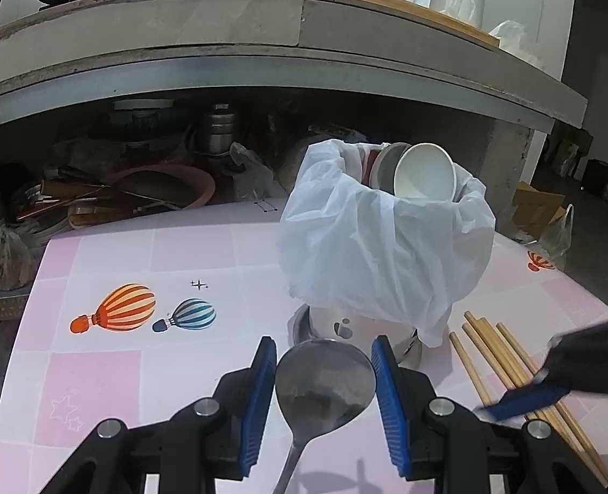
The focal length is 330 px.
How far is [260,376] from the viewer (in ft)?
0.302

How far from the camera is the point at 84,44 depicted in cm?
22.7

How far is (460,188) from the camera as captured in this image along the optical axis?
0.672 ft

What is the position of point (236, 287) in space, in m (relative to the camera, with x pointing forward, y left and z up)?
(0.338, 0.070, -0.042)

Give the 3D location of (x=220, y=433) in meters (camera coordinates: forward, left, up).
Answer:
(0.069, 0.021, -0.045)

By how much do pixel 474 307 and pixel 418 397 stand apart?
315mm

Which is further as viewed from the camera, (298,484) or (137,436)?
(298,484)

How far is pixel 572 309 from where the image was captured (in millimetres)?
352

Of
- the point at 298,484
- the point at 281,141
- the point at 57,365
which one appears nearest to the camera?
the point at 298,484

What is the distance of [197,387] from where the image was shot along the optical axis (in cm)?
23.7

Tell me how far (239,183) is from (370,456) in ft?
1.766

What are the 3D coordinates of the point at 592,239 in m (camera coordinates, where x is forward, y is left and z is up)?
(1.874, -2.261, 0.095)

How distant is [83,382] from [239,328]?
155 millimetres

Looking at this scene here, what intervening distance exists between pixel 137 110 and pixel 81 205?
0.273 meters

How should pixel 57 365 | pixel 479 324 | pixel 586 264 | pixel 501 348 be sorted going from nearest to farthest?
pixel 57 365 < pixel 501 348 < pixel 479 324 < pixel 586 264

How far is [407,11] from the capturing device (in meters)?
0.308

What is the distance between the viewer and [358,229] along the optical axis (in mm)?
175

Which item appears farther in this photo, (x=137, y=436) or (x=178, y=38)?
(x=178, y=38)

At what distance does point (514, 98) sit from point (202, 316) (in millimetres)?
526

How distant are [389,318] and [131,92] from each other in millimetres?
355

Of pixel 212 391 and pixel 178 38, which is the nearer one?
pixel 212 391

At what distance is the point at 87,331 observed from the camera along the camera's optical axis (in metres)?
0.262

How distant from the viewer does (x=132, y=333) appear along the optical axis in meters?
0.272
